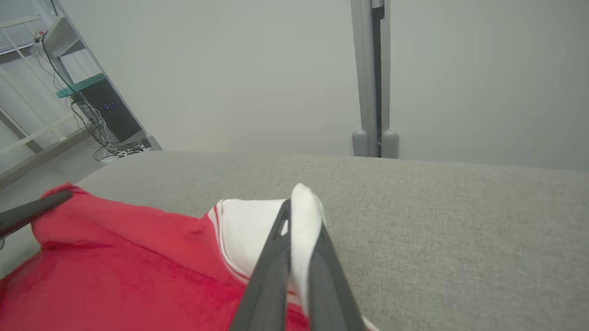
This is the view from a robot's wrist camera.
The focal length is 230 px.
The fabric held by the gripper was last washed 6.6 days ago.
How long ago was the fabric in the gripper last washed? It was last washed 6.6 days ago.
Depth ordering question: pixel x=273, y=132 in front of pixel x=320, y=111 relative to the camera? Nope.
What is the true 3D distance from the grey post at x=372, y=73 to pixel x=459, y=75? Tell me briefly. I get 16 cm.
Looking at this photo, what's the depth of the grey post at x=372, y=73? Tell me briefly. Approximately 49 cm.
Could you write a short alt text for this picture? A gripper holds up the white part of a red and white cloth above a grey speckled surface.
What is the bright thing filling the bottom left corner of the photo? It is a piece of red fabric, which looks like part of a garment.
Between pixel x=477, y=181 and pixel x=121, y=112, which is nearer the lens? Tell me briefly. Pixel x=477, y=181 is closer to the camera.
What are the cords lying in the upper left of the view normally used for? Carrying power or data
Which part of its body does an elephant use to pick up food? An elephant uses its trunk to pick up food.
